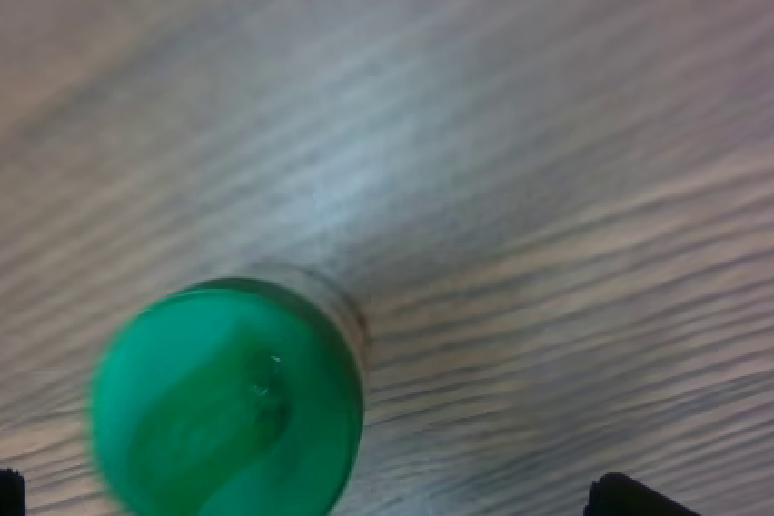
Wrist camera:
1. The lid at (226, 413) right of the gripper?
nope
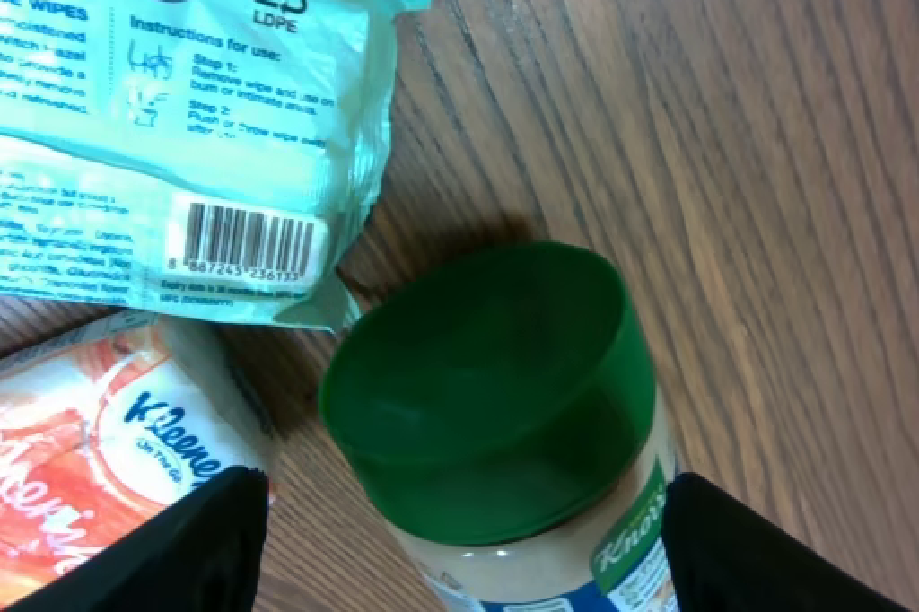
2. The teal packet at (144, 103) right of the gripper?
nope
